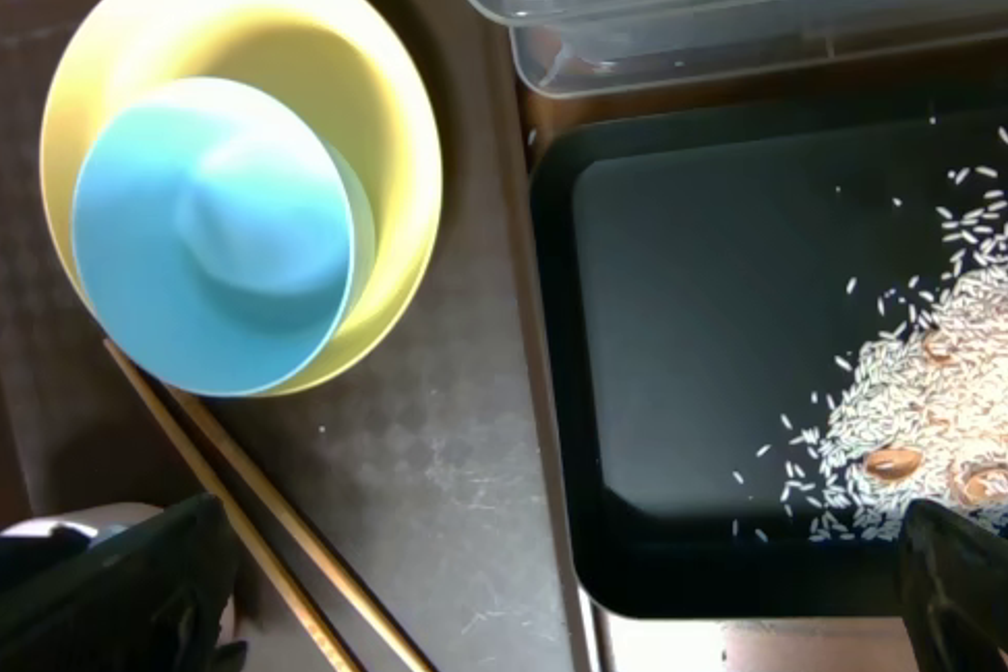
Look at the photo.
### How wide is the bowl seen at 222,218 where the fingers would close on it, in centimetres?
11.6 cm.

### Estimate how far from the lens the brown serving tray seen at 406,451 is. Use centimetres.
30.4 cm.

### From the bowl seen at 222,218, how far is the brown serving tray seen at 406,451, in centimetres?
13.3 cm.

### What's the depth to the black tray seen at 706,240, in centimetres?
26.9 cm.

